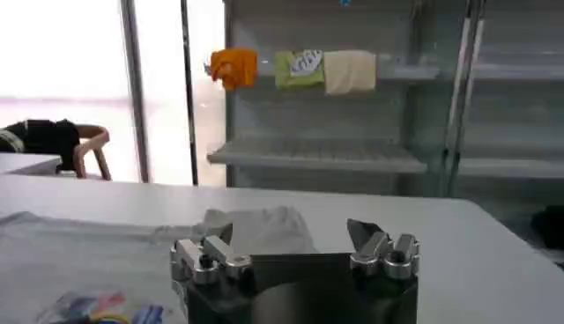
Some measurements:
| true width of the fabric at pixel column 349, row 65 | 19 centimeters |
